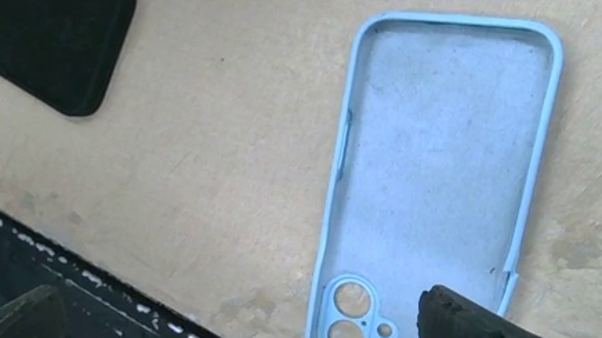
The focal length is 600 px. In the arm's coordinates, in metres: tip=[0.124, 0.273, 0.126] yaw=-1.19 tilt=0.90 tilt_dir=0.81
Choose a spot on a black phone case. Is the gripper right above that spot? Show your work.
Black phone case: pixel (26, 3)
Going straight down, the gripper lands at: (374, 248)
Offset right in the picture: about -0.185 m
Offset up in the picture: about 0.121 m
Picture right, in the arm's axes = (cos(yaw), sin(yaw)) = (cos(-1.19), sin(-1.19)) = (0.372, -0.928)
Picture up, in the arm's axes = (-sin(yaw), cos(yaw)) = (0.928, 0.372)
Move = offset right * picture right + offset up * picture up = -0.185 * (0.372, -0.928) + 0.121 * (0.928, 0.372) = (0.043, 0.217) m
Goal = tip + move = (0.124, 0.273) + (0.043, 0.217) = (0.167, 0.490) m
Distance to move = sqrt(0.043^2 + 0.217^2) = 0.221 m
Lined up (within 0.02 m)? 0.221 >= 0.02, so no
